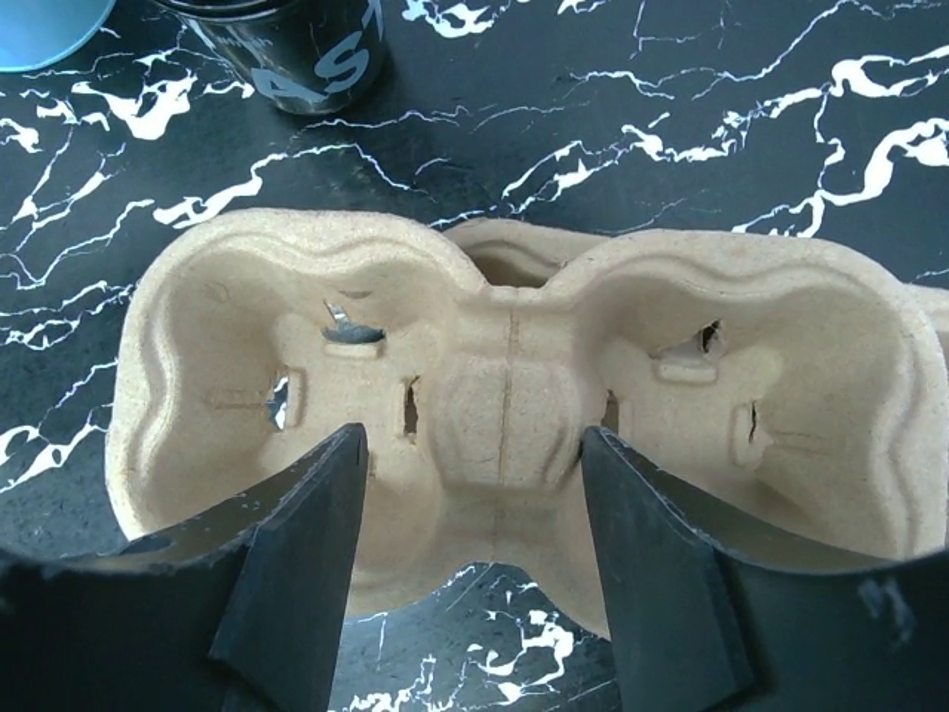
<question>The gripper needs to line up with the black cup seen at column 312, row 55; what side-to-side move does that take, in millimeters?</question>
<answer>Left: 59 millimeters.</answer>
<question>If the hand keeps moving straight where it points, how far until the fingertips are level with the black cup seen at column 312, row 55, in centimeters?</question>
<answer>14 centimeters.</answer>
